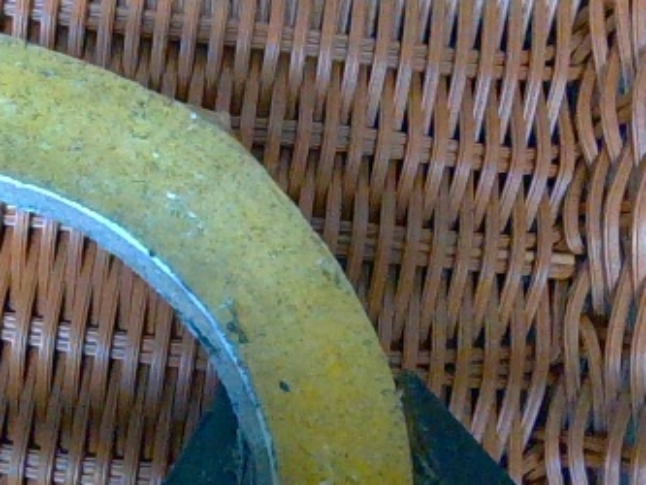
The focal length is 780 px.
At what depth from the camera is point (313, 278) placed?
0.272 feet

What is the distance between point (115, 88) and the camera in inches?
3.12

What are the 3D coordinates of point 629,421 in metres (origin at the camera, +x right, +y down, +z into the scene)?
(0.054, 0.032, 0.144)

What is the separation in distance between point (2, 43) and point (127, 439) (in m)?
0.083

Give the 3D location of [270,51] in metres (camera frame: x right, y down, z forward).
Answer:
(-0.010, -0.036, 0.144)

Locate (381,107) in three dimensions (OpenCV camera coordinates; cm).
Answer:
(1.1, -2.6, 14.8)

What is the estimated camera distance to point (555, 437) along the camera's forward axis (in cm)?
15.0

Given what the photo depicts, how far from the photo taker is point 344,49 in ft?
0.483

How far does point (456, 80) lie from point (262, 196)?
8.0 centimetres

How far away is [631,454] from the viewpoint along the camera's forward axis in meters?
0.142

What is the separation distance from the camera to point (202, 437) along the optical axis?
0.271 ft

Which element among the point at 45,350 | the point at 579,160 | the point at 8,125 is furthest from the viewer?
the point at 579,160

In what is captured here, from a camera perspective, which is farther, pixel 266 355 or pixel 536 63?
pixel 536 63

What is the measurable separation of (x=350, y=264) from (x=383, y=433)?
0.204 ft

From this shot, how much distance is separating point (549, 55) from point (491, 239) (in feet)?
0.126

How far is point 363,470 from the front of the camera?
8.4cm

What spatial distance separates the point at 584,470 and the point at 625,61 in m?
0.076

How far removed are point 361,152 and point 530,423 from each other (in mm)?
60

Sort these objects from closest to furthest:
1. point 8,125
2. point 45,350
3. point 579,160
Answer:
point 8,125, point 45,350, point 579,160

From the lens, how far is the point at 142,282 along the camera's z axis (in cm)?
13.9

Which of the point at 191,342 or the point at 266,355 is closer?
the point at 266,355

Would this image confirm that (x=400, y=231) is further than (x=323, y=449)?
Yes

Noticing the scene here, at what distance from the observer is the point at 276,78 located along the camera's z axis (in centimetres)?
14.5
